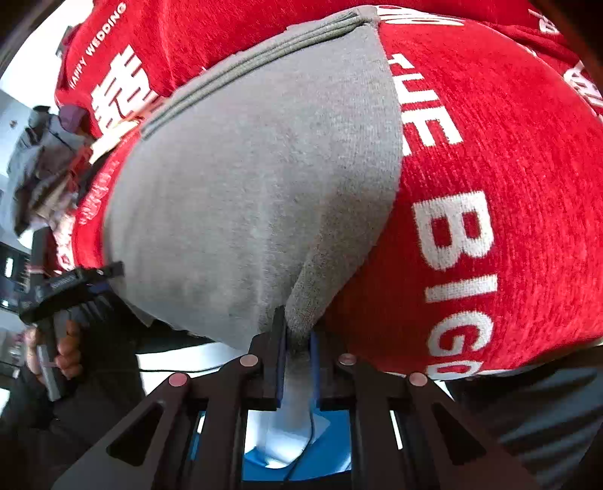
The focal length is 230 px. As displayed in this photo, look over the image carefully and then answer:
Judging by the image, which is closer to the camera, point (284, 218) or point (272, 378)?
point (272, 378)

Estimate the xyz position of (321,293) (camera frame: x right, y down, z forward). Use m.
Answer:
(0.011, 0.017, 0.105)

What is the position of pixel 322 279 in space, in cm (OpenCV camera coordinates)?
(1.1, 1.0, 10.5)

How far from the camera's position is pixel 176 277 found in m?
0.169

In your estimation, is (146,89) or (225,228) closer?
(225,228)

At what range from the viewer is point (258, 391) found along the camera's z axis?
0.067 m

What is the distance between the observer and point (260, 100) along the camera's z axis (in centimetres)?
15.1

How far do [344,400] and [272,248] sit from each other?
0.274 ft

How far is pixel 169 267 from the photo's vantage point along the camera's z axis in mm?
173

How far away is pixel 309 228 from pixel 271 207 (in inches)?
1.13

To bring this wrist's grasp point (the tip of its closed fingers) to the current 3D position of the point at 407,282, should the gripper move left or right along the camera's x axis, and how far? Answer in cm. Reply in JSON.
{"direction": "right", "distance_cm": 4.8}

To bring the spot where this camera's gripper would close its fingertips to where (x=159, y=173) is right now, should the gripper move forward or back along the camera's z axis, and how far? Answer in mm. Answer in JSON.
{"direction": "forward", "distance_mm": 72}

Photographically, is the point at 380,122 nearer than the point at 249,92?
Yes

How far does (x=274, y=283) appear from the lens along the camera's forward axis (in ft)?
0.401

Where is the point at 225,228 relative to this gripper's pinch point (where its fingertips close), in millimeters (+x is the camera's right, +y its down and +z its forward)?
(-48, -55, 16)

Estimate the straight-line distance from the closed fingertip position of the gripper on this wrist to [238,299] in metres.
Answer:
0.040

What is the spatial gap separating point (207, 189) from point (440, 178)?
151mm

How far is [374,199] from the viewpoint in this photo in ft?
0.329

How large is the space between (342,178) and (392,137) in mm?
34

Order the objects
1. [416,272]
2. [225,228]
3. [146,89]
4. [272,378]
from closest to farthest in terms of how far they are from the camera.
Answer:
[272,378], [416,272], [225,228], [146,89]

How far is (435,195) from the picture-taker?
0.087 metres

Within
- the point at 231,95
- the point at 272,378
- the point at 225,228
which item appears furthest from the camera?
the point at 231,95

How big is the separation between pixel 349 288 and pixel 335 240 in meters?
0.024

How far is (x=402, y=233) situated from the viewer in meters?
0.096

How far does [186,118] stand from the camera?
0.206 metres

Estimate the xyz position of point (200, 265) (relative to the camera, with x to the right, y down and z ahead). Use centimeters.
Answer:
(-6.9, 0.6, 15.6)

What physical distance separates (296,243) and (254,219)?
33 millimetres
